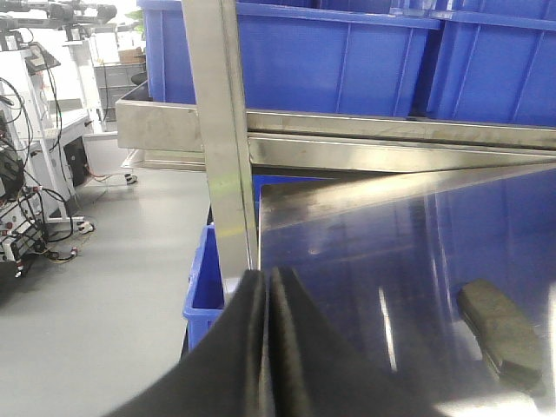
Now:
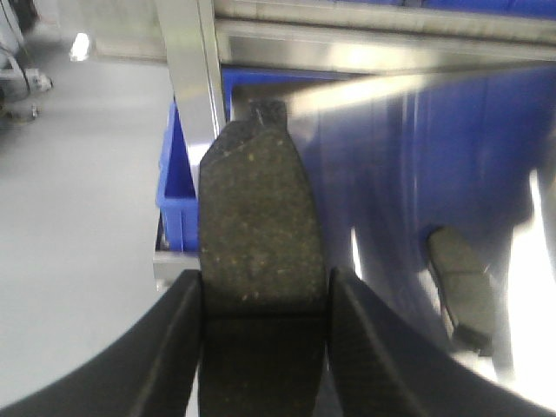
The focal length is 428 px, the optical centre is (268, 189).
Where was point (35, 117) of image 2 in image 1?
[73, 256]
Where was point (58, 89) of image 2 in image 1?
[99, 232]
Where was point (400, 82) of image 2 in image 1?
[418, 177]
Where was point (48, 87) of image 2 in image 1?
[89, 229]
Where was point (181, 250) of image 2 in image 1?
hidden
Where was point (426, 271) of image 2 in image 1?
[462, 321]
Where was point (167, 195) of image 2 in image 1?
[194, 307]
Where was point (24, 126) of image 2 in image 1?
[62, 264]
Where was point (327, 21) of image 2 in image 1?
[346, 131]
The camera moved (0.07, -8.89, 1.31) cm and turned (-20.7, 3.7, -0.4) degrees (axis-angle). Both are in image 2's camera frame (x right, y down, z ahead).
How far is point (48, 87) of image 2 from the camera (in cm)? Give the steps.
Match in image 1: (89, 229)
Lens distortion: small
Corrected for the turn = (89, 229) rotated by (20.7, -3.7, 0.4) degrees = (49, 69)
Shift in y = 69 - 87 = -18 px
Pixels from centre = 69 - 189 = -120 px
Depth = (focal length × move down - pixels from centre × move ahead) / shift = (428 × (-8.89) - (-120) × 1.31) / (-18) = (-3804.92 - (-157.2)) / (-18) = -3647.72 / (-18) = 202.7 cm
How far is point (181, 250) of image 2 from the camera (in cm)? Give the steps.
Match in image 1: hidden, so can't triangulate
Depth ≈ 90.9 cm
